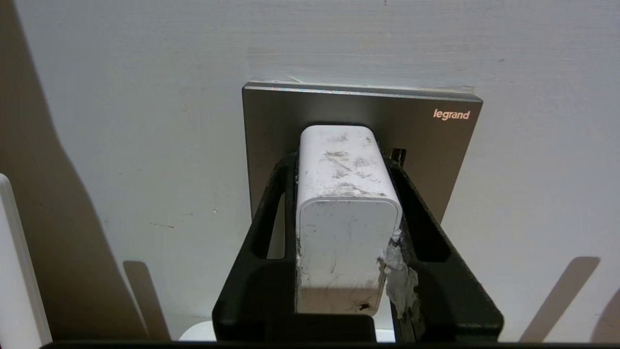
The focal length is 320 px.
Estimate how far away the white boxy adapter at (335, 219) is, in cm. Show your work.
Actual size ≈ 3.0 cm
Endpoints: (296, 218), (399, 222)
Size in pixels = sqrt((399 - 296)^2 + (222 - 218)^2) = 103 px
Depth = focal length * actual size / size in pixels = 320 * 3.0 / 103 = 9.3 cm
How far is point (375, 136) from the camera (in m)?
0.12
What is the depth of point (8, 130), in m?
0.14
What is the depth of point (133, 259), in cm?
17.9
